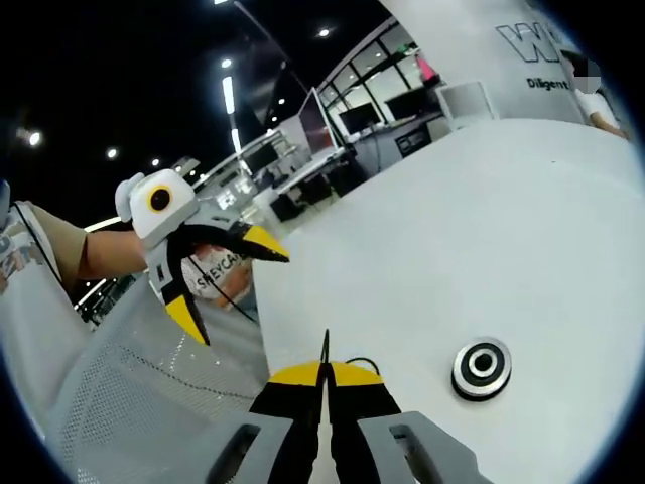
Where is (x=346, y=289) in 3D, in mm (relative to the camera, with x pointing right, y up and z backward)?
(26, -42, -260)

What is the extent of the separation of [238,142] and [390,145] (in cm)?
348.2

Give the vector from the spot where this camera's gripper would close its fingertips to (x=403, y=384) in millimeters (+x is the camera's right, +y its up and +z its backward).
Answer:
(55, -35, -6)

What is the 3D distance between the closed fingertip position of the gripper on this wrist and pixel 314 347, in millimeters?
91

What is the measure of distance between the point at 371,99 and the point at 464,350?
4225 mm

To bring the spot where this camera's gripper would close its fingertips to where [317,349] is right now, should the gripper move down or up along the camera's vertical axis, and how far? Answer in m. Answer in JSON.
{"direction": "down", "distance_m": 0.034}

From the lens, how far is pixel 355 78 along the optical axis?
290.1 cm

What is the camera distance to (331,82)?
10.856 ft

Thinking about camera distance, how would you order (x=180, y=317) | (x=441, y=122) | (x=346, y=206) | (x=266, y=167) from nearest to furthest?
(x=180, y=317) < (x=346, y=206) < (x=441, y=122) < (x=266, y=167)

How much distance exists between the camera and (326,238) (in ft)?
1.366

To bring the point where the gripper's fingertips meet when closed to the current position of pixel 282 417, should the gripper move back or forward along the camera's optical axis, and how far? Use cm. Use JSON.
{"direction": "back", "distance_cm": 7.4}

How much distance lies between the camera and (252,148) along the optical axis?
400.9 centimetres

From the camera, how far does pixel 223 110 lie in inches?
103.50

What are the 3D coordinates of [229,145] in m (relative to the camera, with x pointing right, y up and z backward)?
(-2.049, 2.355, -3.797)

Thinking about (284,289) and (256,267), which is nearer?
(284,289)

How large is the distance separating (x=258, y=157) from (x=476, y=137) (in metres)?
3.355

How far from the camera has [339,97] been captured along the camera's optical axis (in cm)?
351.5

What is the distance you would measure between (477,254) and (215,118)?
4.000 meters

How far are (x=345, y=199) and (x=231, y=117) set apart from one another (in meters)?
3.738

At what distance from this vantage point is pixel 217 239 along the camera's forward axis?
196mm

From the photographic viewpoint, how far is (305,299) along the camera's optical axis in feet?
0.934

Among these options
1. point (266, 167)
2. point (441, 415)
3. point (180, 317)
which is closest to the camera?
point (441, 415)

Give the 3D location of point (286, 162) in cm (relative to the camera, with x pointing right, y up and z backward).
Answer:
(-72.8, 176.1, -372.9)

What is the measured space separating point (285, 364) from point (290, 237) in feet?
1.197

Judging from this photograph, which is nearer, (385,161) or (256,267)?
(256,267)

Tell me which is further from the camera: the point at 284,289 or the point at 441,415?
the point at 284,289

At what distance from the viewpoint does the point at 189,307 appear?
142 millimetres
